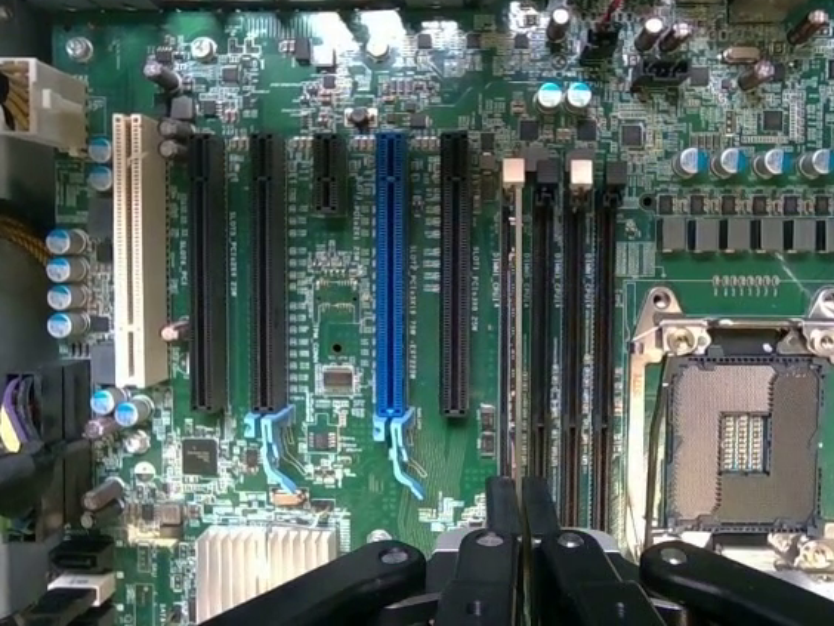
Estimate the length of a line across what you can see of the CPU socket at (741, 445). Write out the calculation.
Real span: about 5.8 cm
Opposite edges: (740, 530), (744, 356)
Apparent span = sqrt((744 - 740)^2 + (530 - 356)^2) = 174 px
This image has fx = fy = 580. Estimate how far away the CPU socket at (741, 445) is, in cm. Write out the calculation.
Depth = focal length * real span / apparent span = 580 * 5.8 / 174 = 19.3 cm
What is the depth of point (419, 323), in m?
0.195
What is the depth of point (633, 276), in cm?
19.2
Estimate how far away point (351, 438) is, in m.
0.196
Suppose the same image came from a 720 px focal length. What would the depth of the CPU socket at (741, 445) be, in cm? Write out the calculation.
Depth = focal length * real span / apparent span = 720 * 5.8 / 174 = 24.0 cm
